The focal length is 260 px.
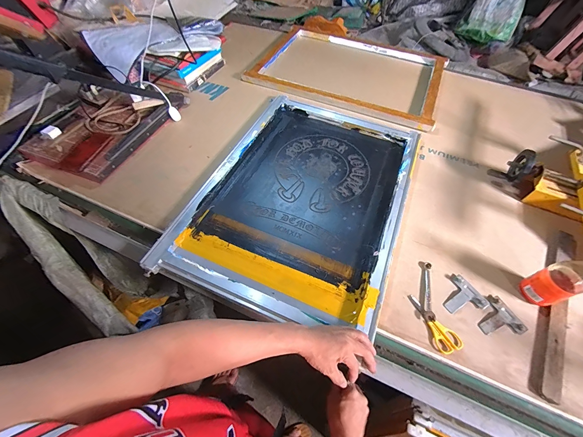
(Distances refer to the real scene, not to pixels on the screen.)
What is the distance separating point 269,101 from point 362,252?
2.244 ft

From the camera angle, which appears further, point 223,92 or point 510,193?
point 223,92

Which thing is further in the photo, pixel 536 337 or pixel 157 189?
pixel 157 189

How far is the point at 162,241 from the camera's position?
0.64 metres

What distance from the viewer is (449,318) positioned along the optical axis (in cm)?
58.0

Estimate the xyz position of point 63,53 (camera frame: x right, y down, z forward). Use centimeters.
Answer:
(-95.2, -68.8, 110.1)

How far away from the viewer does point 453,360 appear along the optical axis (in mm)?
536

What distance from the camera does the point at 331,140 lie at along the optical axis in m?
0.91

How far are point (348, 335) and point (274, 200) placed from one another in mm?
409

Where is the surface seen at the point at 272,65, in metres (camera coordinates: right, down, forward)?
(-0.085, -0.687, 1.179)

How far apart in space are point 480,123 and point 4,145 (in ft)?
5.40

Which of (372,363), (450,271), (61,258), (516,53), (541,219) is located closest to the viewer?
(372,363)

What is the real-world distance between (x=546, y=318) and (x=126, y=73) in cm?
158.7

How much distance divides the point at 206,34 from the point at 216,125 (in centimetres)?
47.2

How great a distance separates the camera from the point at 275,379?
1318mm

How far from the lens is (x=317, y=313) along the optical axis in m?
0.57

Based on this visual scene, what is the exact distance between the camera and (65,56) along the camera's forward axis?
1.12 metres

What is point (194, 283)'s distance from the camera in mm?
607

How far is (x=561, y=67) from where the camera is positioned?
5.253 ft

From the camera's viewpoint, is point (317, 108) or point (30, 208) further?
point (317, 108)

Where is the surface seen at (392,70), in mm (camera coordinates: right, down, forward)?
(477, -696, 1241)

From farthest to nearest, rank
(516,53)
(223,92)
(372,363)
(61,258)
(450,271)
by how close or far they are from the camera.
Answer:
(516,53) > (223,92) > (61,258) > (450,271) > (372,363)

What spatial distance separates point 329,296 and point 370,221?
244mm
